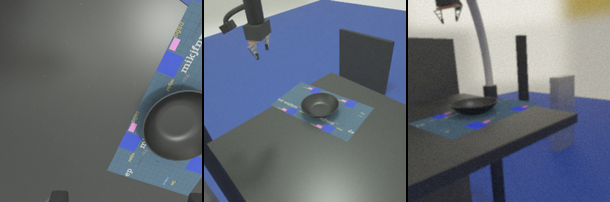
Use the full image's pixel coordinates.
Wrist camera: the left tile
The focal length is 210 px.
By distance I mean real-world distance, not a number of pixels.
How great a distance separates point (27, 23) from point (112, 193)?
437 millimetres

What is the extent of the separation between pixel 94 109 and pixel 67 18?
185 millimetres

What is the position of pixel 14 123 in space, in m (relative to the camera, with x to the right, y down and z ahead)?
(-0.188, 0.050, 0.455)

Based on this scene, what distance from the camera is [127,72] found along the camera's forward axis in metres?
0.404

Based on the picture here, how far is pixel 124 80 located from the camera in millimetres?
410

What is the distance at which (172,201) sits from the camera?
531mm

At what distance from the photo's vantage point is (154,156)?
0.478 m

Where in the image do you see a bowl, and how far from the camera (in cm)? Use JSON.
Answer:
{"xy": [183, 125], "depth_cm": 44.0}

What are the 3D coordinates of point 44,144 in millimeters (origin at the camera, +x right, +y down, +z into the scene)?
(-130, 99, 473)

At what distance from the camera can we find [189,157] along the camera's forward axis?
43.4cm

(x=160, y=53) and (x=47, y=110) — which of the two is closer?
(x=160, y=53)

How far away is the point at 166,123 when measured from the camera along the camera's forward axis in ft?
1.442

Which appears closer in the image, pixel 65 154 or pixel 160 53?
pixel 160 53

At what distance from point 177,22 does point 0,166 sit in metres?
0.499

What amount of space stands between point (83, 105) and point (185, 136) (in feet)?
0.765

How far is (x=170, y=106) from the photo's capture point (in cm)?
42.4

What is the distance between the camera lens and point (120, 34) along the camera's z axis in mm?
377
